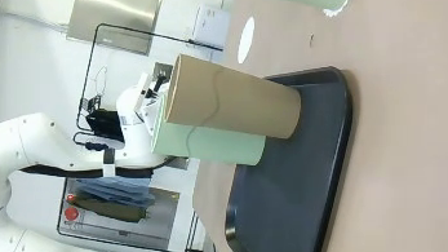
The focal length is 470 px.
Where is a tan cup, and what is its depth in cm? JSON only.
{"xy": [212, 94], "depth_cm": 53.2}
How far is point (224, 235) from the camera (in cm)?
79.8
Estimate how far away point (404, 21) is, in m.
0.356
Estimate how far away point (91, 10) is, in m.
4.194
